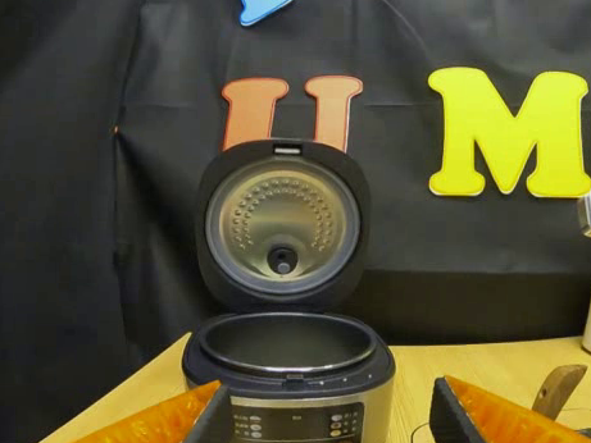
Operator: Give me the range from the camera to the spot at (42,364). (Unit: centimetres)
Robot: About 71.3 cm from the camera.
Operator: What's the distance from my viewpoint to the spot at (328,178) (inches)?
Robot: Somewhere near 18.5 in.
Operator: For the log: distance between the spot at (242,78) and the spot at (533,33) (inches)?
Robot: It comes to 25.0 in.
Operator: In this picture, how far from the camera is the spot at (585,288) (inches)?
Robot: 25.3 in.
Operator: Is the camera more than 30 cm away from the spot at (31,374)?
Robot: Yes
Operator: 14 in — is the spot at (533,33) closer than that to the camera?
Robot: No
